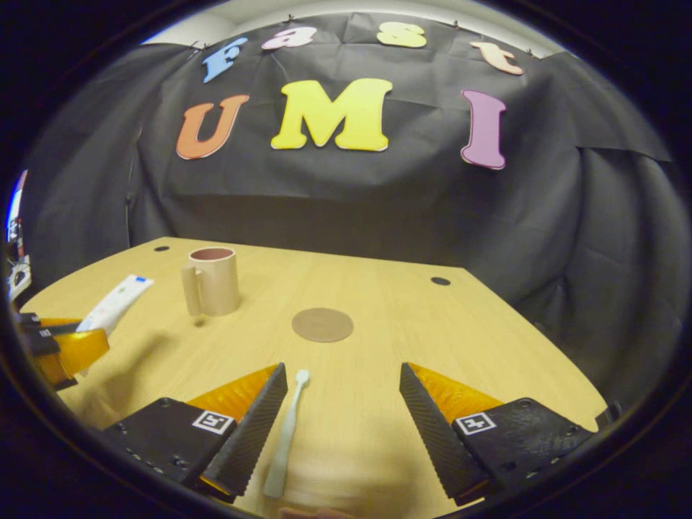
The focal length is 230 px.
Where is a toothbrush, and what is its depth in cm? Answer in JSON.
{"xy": [285, 432], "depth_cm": 14.7}
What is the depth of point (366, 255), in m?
0.701
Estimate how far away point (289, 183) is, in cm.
63.3
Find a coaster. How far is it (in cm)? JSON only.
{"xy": [322, 324], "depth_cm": 33.8}
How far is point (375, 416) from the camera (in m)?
0.179
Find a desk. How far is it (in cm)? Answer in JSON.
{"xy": [388, 346], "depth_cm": 29.8}
